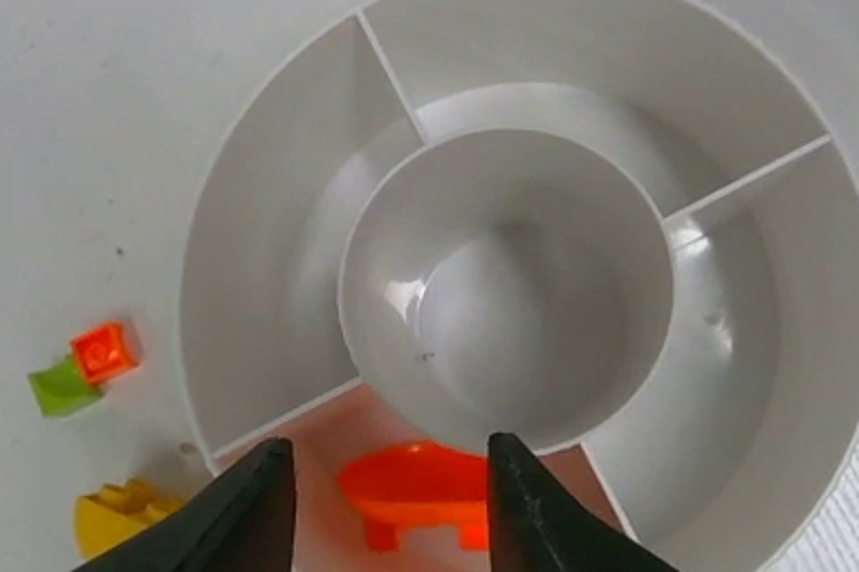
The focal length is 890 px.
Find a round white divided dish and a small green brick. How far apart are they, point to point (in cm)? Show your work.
Round white divided dish: pixel (503, 288), depth ≈ 27.3 cm
Small green brick: pixel (61, 391), depth ≈ 28.9 cm
Offset across the image ≈ 14.7 cm
Depth offset = 28.9 − 27.3 = 1.6 cm
Straight-line distance = √(offset across the image² + depth offset²) = √(14.7² + 1.6²) = 14.8 cm
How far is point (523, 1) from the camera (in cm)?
19.8
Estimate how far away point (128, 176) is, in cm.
30.1
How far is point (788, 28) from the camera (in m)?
0.27
